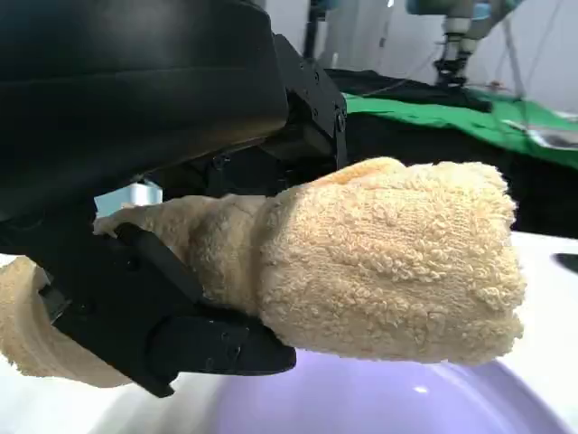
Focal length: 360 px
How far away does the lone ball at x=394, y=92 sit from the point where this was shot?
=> I don't see the lone ball anywhere in the frame.
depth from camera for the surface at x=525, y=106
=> 1.12 m
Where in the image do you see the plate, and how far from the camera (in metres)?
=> x=379, y=402, 0.23 m
